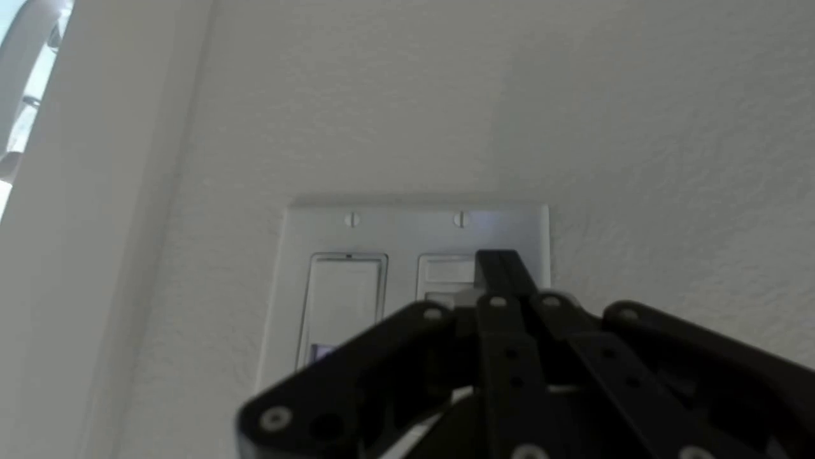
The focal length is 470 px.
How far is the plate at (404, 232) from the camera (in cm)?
19.4
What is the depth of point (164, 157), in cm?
23.0
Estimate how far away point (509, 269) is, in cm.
15.0
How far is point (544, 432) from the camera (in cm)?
7.4
